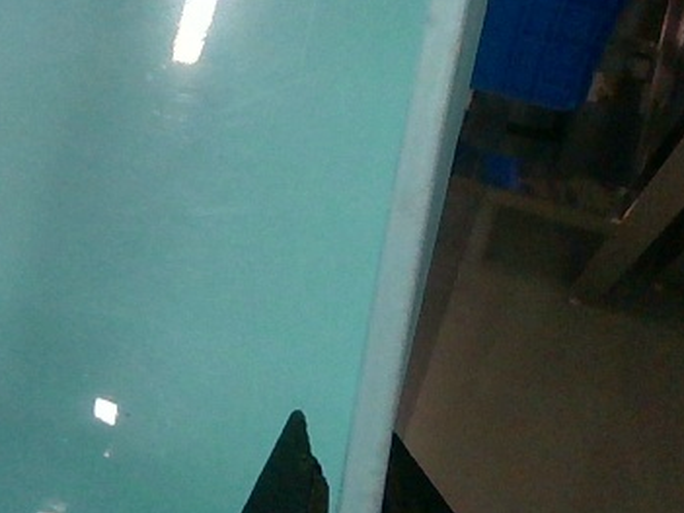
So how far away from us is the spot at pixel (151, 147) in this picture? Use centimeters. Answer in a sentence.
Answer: Seen from the camera, the spot at pixel (151, 147) lies at a depth of 18.7 centimeters.
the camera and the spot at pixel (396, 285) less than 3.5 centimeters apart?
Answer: No
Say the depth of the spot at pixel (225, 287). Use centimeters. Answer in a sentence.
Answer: The z-distance from the camera to the spot at pixel (225, 287) is 18.1 centimeters.
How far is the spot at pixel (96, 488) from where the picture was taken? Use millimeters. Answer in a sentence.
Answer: In this image, the depth of the spot at pixel (96, 488) is roughly 180 millimeters.
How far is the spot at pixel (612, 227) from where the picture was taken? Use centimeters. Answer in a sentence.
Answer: In camera coordinates, the spot at pixel (612, 227) has a depth of 82.6 centimeters.
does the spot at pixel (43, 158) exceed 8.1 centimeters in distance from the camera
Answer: Yes
